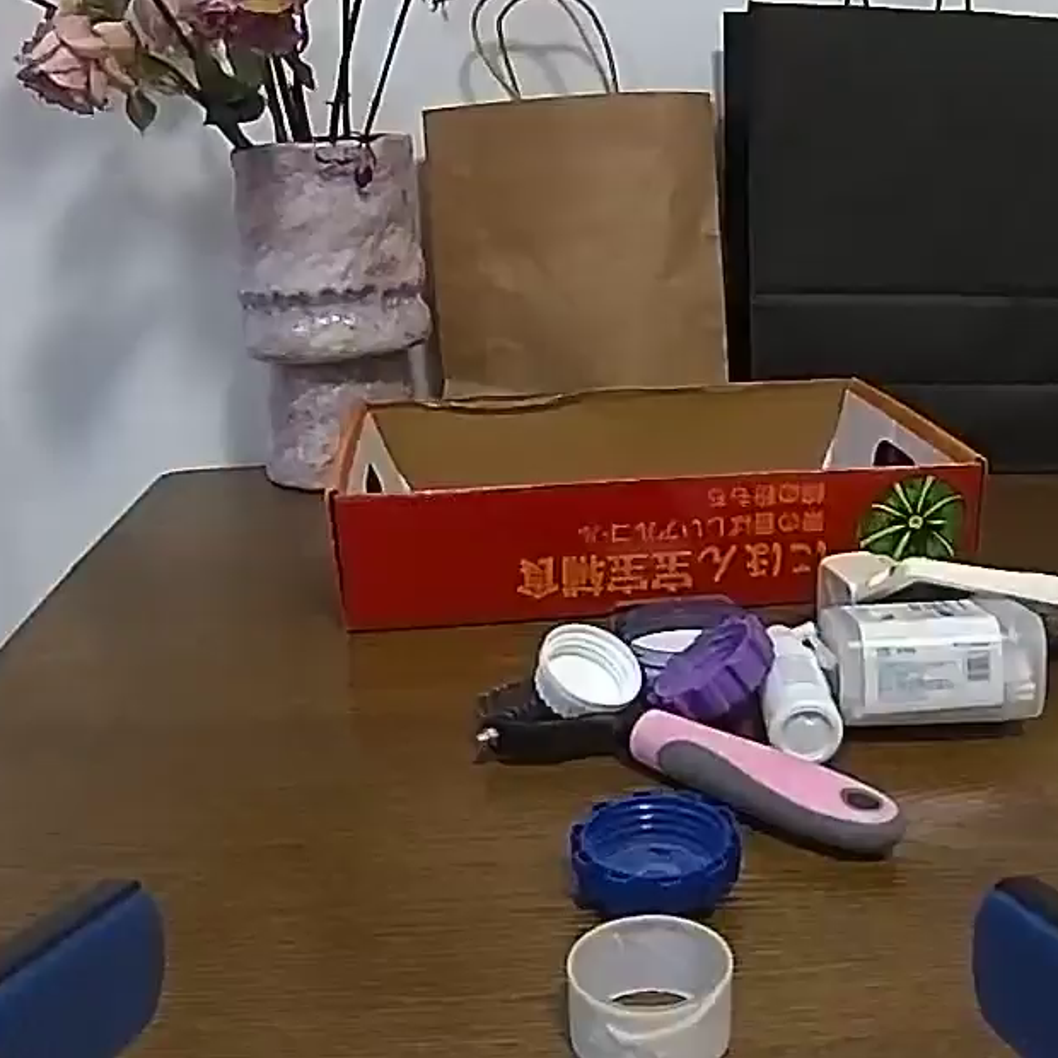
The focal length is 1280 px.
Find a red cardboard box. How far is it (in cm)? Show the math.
Location: (582, 504)
Endpoints: (330, 520), (984, 480)
Size in the image = sqrt((984 - 330)^2 + (520 - 480)^2) = 655 px
True size ≈ 32.4 cm
Depth = focal length * true size / size in the image = 1280 * 32.4 / 655 = 63.3 cm
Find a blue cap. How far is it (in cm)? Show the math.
Location: (640, 850)
Endpoints: (570, 854), (739, 850)
Size in the image = sqrt((739 - 570)^2 + (854 - 850)^2) = 169 px
True size ≈ 5.2 cm
Depth = focal length * true size / size in the image = 1280 * 5.2 / 169 = 39.4 cm
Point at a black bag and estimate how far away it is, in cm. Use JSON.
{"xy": [905, 157], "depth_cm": 80.6}
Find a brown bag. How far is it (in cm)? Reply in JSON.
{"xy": [574, 219], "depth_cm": 85.8}
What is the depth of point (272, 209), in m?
0.79
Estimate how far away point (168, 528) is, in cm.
79.2
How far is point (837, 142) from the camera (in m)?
0.80
